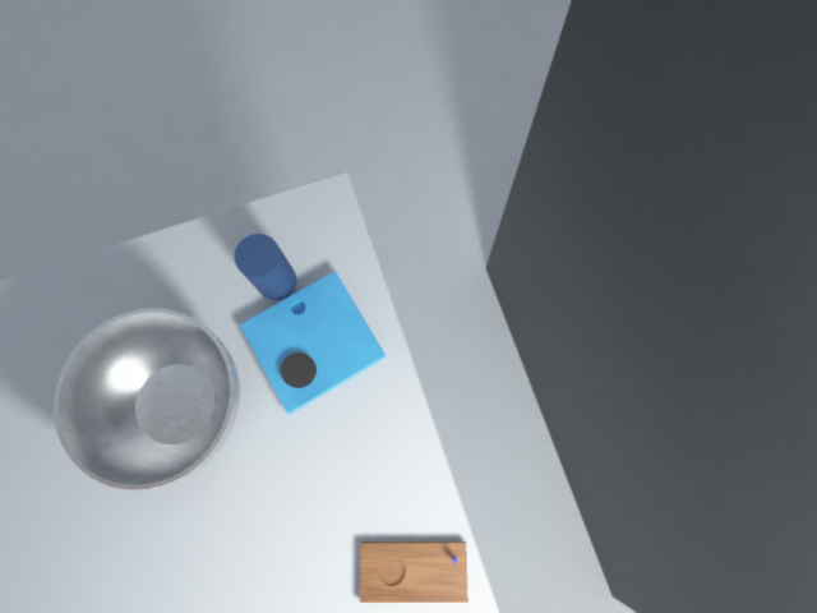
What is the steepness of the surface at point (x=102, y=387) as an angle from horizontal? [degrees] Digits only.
56

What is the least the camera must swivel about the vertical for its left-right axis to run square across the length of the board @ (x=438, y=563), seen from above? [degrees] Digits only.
86

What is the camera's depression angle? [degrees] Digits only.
76

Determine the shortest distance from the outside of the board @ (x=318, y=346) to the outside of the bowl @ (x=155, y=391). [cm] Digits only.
3.1

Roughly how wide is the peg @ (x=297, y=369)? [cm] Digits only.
3.8

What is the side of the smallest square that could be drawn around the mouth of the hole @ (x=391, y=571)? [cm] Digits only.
2.8

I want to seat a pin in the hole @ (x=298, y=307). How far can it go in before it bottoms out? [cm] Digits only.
0.9

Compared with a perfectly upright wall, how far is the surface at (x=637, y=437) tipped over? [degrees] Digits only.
0

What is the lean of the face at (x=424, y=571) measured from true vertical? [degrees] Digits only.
90

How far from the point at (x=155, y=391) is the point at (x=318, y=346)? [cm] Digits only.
18.6

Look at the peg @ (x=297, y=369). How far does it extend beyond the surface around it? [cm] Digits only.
0.6

